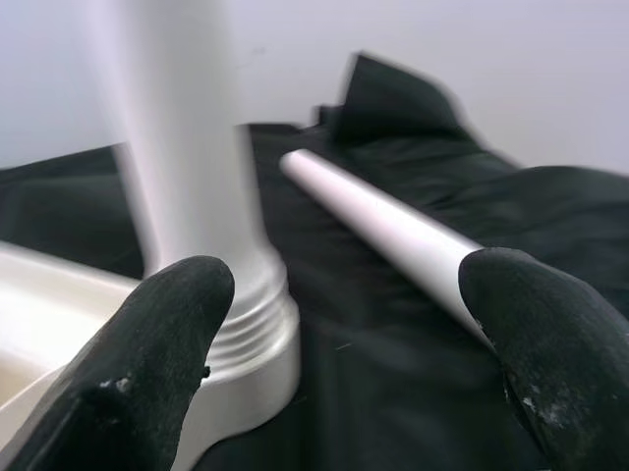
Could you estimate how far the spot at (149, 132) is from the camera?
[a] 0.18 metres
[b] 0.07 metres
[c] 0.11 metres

c

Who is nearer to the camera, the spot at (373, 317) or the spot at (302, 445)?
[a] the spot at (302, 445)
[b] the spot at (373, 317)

a

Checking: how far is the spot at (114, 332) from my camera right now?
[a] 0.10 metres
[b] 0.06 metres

b

